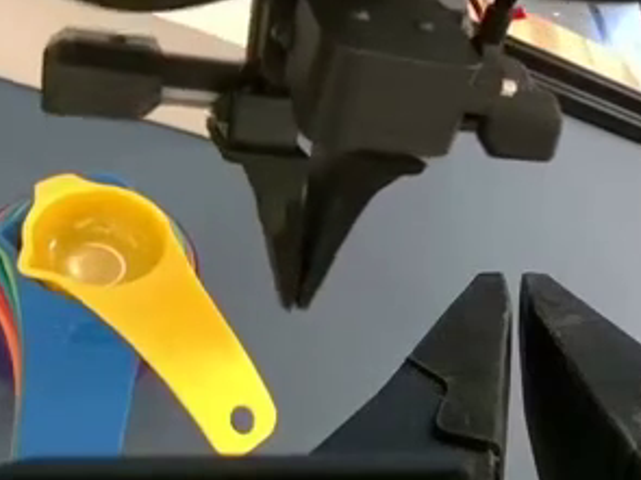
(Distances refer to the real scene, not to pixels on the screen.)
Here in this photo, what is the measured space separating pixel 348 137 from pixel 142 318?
123mm

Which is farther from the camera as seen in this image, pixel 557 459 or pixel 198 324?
pixel 198 324

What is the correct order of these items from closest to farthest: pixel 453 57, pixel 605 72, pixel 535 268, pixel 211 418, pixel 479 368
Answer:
pixel 479 368
pixel 453 57
pixel 211 418
pixel 535 268
pixel 605 72

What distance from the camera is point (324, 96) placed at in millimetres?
198

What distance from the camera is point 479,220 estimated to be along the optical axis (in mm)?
503

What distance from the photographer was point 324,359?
384mm

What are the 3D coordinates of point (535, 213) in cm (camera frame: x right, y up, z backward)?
(16.6, 2.0, -53.0)

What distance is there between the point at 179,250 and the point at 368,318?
0.138m

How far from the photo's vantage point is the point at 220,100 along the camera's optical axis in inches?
9.69

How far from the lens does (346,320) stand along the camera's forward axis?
0.405 metres

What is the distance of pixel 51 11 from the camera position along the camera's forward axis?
0.395 metres

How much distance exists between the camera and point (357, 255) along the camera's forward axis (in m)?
0.439

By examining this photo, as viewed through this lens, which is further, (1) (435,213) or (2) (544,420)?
(1) (435,213)

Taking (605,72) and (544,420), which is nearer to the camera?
(544,420)

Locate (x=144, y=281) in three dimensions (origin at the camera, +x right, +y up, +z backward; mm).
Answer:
(-67, -15, -298)

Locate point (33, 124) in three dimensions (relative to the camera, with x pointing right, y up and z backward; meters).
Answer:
(-0.153, 0.064, -0.421)

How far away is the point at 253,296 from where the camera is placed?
1.297 ft

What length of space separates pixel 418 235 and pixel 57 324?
252 mm

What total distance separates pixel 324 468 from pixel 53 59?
0.676ft

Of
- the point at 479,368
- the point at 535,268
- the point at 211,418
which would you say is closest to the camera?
the point at 479,368

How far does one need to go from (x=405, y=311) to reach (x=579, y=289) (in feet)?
0.488

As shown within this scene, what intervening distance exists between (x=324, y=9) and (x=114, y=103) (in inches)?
3.01

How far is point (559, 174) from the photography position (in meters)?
0.581
